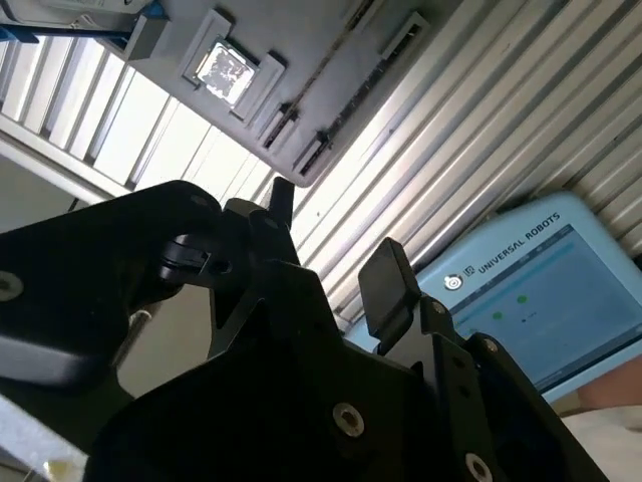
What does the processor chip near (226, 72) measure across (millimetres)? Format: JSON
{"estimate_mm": 36}

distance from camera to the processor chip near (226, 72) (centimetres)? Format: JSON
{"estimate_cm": 29.5}

